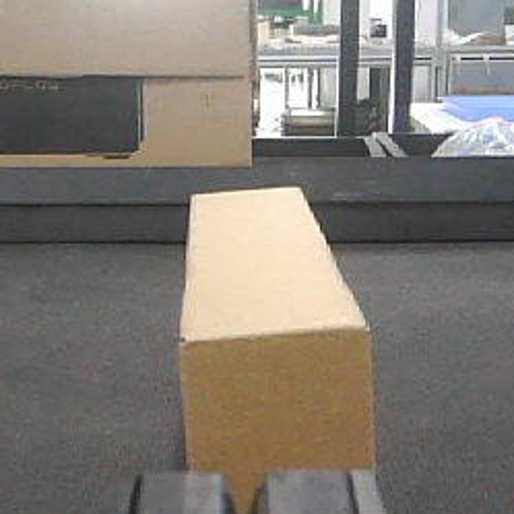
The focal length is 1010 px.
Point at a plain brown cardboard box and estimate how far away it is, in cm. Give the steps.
Pixel: (273, 329)
Edge pixels: (179, 361), (371, 348)
Apparent size = sqrt((371 - 179)^2 + (361 - 348)^2) = 192 px
Actual size ≈ 5.7 cm
Distance from the camera = focal length * actual size / apparent size = 1010 * 5.7 / 192 = 30.0 cm
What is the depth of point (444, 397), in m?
0.626
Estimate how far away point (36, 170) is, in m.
1.010
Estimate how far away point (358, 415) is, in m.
0.303
